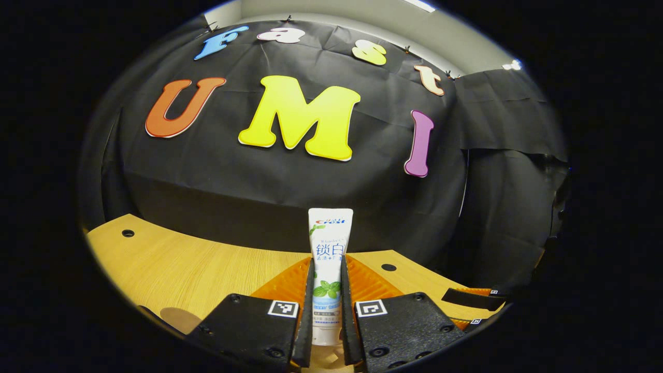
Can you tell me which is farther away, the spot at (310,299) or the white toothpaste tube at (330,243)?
the white toothpaste tube at (330,243)
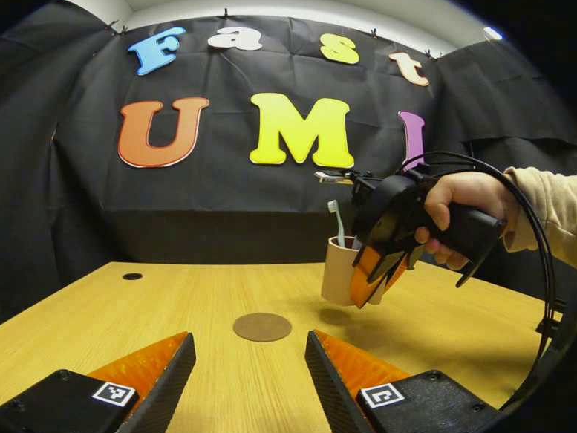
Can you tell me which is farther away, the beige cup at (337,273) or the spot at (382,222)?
the beige cup at (337,273)
